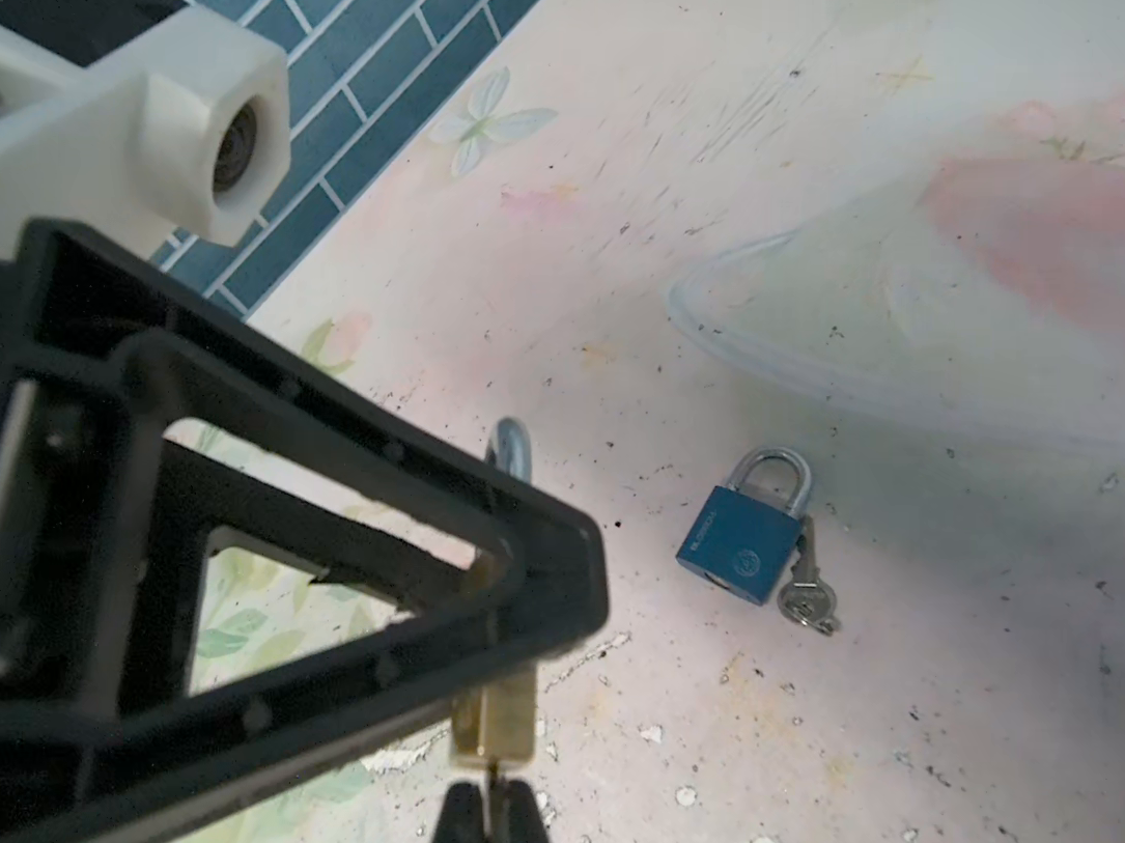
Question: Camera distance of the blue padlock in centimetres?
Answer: roughly 28.1 cm

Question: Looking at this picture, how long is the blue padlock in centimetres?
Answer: roughly 6.6 cm

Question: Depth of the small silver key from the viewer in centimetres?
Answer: roughly 27.2 cm

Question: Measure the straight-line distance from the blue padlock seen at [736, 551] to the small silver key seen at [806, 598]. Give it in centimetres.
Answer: roughly 3.0 cm

